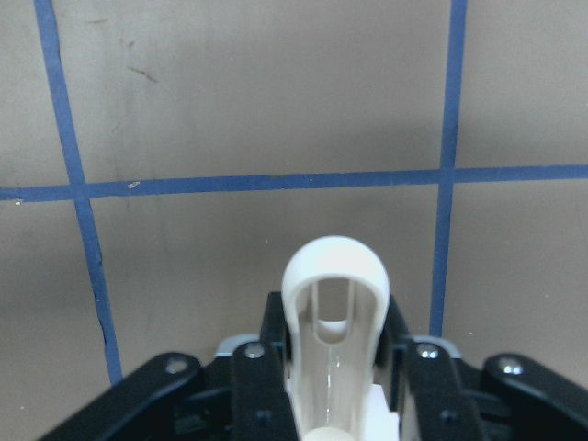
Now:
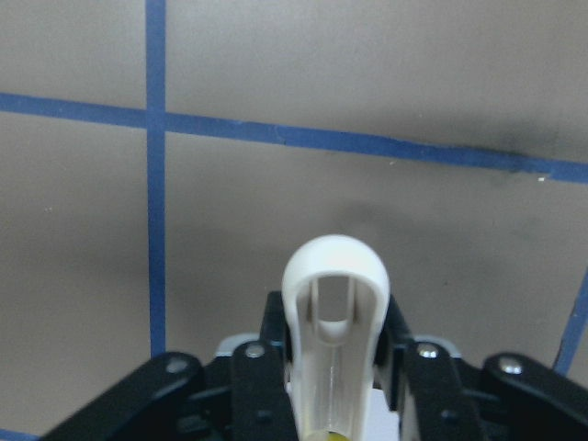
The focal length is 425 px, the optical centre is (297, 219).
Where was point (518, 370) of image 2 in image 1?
on the gripper
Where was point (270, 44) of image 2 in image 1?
out of view
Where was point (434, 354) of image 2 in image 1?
on the gripper
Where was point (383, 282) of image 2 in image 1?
moved
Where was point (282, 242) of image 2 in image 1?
out of view
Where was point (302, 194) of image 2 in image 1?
out of view
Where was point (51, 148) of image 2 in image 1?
out of view
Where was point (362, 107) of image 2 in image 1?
out of view
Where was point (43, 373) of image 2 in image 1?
out of view
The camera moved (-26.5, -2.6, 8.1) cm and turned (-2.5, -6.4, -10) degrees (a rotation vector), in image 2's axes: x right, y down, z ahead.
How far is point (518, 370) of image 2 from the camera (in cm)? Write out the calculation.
In image 1: it moves with the camera, so can't triangulate
Depth by eye: about 10.1 cm
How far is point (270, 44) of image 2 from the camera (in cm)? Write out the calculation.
In image 1: out of view, so can't triangulate
Depth by eye: about 21.1 cm
